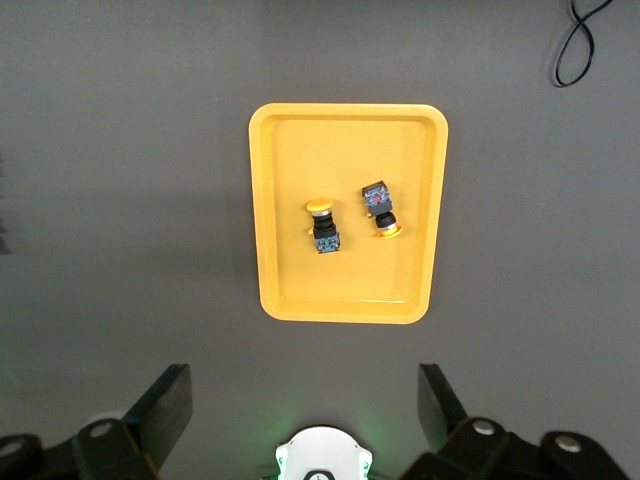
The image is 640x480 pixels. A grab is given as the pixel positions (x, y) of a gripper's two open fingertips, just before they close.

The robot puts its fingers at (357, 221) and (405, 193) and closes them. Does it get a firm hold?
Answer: Yes

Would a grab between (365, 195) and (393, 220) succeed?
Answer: No

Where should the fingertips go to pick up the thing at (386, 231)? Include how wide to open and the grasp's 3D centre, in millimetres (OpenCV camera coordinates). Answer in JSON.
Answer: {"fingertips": [[361, 214], [398, 201]], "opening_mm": 57, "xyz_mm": [84, -49, 572]}

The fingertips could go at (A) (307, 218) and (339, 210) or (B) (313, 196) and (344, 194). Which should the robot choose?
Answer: A

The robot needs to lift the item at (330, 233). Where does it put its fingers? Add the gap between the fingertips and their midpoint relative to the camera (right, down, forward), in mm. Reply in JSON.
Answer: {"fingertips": [[302, 227], [342, 220]], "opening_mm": 61, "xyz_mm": [-1, -26, 586]}

